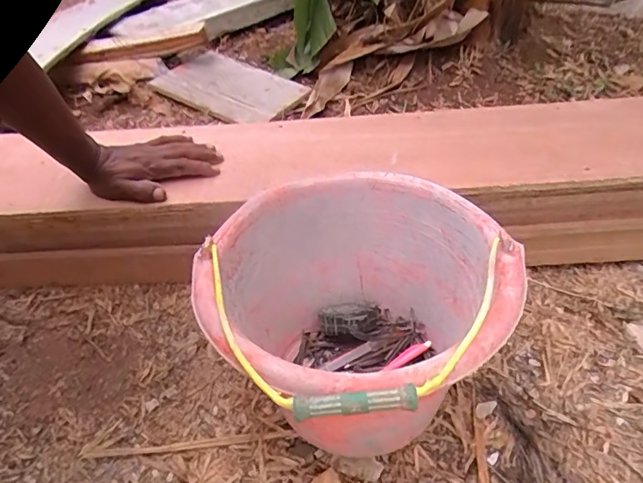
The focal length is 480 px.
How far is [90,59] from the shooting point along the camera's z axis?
1.150 m

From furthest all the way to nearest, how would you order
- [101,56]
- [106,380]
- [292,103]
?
[101,56]
[292,103]
[106,380]

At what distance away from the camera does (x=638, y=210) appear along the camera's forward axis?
24.20 inches

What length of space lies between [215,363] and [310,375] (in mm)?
287

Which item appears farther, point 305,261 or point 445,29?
point 445,29

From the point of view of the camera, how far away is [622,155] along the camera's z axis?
0.610 metres

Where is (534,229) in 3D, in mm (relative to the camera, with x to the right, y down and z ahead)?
(283, -16, 635)

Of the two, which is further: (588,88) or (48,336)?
(588,88)

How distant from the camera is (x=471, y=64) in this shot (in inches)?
41.33

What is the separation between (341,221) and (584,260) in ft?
1.162

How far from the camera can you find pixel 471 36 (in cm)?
103.3

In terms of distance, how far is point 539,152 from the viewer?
0.644 m

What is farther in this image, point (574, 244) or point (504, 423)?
point (574, 244)

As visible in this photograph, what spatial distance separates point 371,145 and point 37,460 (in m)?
0.549

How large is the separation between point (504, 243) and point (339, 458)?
0.879 ft

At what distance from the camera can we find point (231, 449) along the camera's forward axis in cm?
50.6

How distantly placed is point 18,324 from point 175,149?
32.0cm

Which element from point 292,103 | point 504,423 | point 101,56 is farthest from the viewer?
point 101,56

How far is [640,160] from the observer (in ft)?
1.961

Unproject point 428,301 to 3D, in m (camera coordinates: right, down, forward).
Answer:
(0.126, 0.071, 0.564)

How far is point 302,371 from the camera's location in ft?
1.105

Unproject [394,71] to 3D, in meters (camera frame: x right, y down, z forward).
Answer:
(0.159, -0.370, 1.042)

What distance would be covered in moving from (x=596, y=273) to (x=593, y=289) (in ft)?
0.122
